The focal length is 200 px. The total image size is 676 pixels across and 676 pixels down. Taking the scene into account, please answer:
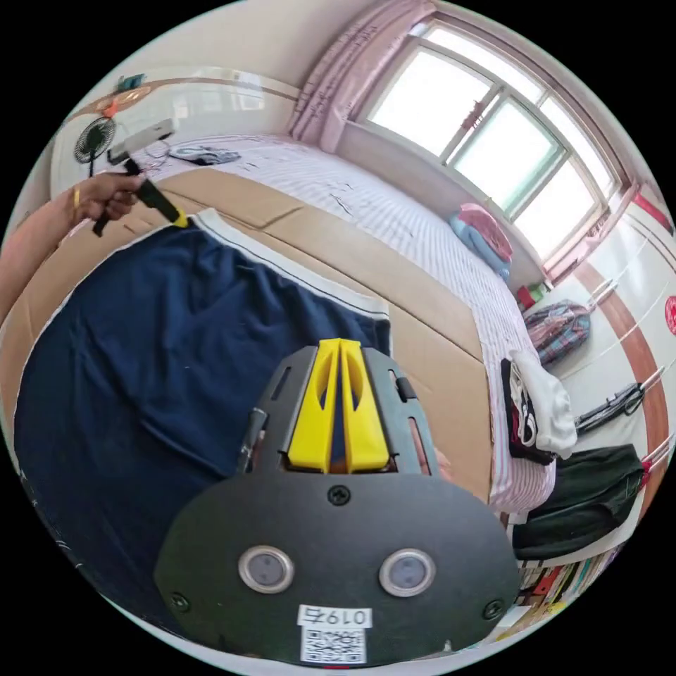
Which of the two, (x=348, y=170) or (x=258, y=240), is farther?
(x=348, y=170)

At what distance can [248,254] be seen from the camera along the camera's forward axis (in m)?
0.29

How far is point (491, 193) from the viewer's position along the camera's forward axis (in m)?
1.23

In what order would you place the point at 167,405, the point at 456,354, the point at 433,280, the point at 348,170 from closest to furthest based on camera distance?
1. the point at 167,405
2. the point at 456,354
3. the point at 433,280
4. the point at 348,170

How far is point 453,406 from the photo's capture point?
1.072 feet

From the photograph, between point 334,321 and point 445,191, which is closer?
point 334,321

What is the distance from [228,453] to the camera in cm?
16.2

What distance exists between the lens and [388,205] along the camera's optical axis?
3.073 feet

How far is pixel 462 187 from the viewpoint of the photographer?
1.29m

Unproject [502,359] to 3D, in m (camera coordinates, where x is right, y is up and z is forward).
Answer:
(0.574, -0.053, 0.565)

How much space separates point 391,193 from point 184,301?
1575 mm

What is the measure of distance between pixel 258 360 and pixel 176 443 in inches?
5.21

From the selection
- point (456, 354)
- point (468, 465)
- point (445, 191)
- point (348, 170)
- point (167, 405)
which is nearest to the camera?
point (167, 405)

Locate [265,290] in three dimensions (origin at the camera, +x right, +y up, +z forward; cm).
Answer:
(-11.0, 7.9, 27.0)

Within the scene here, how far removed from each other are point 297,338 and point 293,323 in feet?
0.08

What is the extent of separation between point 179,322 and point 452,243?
4.674 ft

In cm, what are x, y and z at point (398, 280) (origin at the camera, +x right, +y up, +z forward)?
(14.5, 16.0, 46.8)

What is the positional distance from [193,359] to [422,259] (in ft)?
2.54

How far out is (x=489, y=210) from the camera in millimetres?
1321

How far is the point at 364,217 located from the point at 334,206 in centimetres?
12.9

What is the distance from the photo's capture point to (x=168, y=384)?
0.16 m

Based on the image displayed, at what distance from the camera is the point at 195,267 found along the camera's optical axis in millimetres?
244

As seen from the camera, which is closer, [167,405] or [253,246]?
[167,405]
